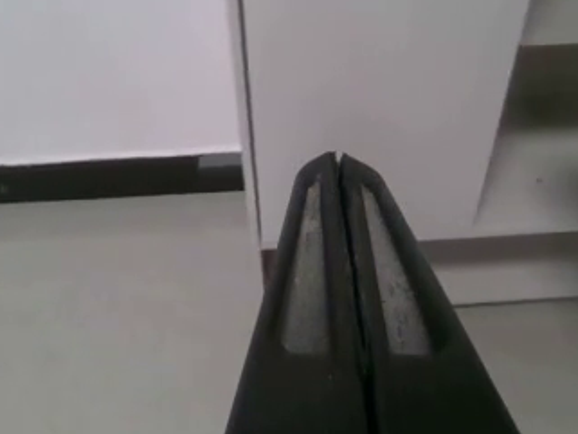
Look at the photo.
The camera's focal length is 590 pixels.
- farther from viewpoint the spot at pixel <13, 105> vs the spot at pixel <287, 27>: spot at pixel <13, 105>
- sensor-to-spot at pixel <364, 49> distance (cm): 41
- the spot at pixel <89, 11> depth from viewpoint (cm): 60
